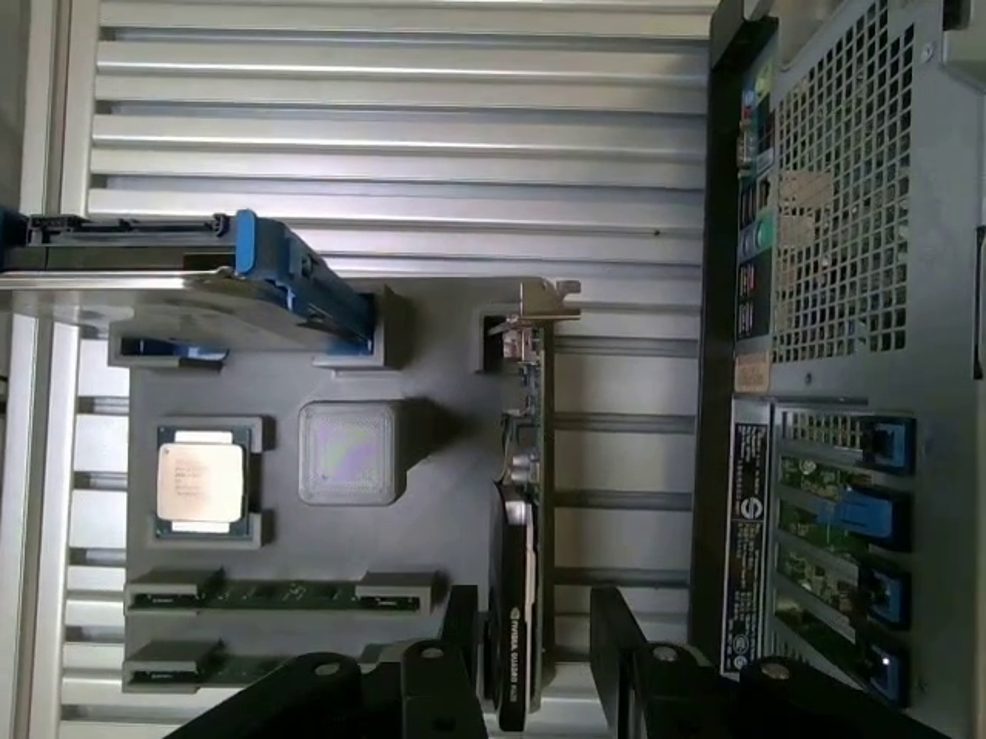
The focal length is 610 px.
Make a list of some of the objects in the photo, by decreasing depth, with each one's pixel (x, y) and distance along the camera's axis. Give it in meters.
gray plastic tray: [441, 524]; 0.304 m
square silver chip: [201, 487]; 0.290 m

